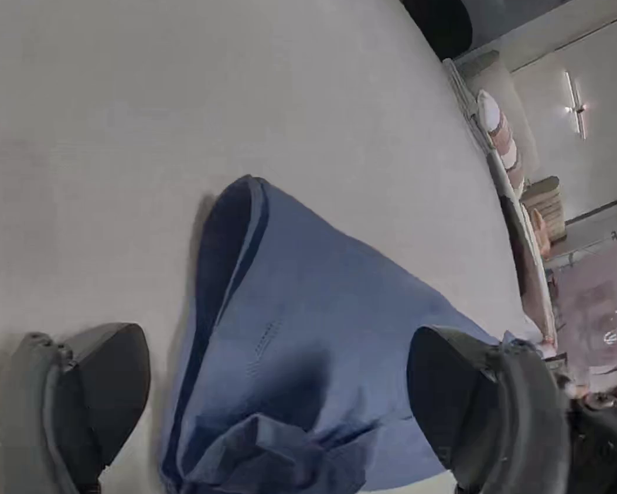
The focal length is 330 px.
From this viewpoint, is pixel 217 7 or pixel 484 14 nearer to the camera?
pixel 217 7

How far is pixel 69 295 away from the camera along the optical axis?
0.08 metres

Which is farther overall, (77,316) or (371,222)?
(371,222)

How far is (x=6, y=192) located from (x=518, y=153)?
390.9cm

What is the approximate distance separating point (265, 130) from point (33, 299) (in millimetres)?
140

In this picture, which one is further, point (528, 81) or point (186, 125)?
point (528, 81)

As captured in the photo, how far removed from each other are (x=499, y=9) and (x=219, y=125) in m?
3.29

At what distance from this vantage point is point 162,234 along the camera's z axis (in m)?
0.12

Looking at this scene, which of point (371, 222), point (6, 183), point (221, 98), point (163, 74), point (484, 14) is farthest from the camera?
point (484, 14)

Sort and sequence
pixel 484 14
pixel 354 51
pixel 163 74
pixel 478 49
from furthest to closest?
pixel 478 49
pixel 484 14
pixel 354 51
pixel 163 74

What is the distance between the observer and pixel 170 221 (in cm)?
11.8

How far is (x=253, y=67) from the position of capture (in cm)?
17.8

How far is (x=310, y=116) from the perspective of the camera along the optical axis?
21.4 cm

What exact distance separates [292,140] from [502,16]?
328.4 cm

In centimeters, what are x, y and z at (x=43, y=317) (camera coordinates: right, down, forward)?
(-7.6, 2.5, 7.6)

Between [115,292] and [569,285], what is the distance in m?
7.23

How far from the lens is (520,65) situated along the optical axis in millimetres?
2566

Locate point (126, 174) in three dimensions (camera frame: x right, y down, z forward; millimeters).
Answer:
(-66, -24, 107)

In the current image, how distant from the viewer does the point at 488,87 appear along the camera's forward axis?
2.61m

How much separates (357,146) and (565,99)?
4.07 m

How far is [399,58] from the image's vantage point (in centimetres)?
50.5

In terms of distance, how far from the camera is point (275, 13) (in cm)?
21.8

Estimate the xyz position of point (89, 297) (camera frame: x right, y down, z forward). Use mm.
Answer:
(-67, 19, 89)
